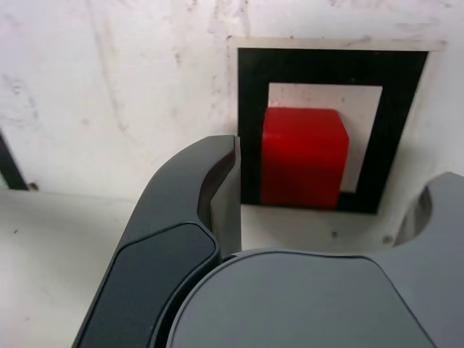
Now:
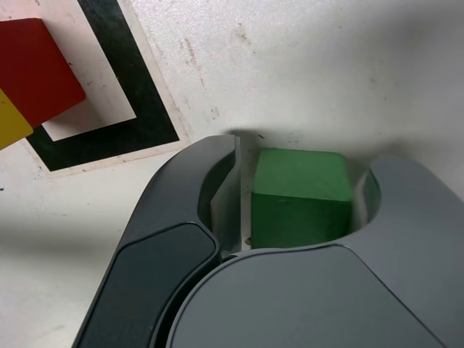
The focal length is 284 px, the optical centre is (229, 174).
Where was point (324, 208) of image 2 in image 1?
moved
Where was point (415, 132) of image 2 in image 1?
out of view
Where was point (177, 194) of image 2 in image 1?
on the gripper
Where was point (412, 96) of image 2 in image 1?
out of view
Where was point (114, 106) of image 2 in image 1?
[350, 171]
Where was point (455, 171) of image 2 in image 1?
out of view
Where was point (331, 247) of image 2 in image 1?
on the gripper
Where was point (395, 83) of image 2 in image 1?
out of view
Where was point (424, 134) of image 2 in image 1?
out of view
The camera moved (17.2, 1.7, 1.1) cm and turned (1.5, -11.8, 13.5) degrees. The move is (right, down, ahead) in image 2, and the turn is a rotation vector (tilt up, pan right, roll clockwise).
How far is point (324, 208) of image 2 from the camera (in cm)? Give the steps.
In image 1: it moved, so can't triangulate
Depth by eye ≈ 10.9 cm
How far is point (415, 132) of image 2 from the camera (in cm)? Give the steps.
In image 1: out of view, so can't triangulate
Depth by eye ≈ 13.0 cm
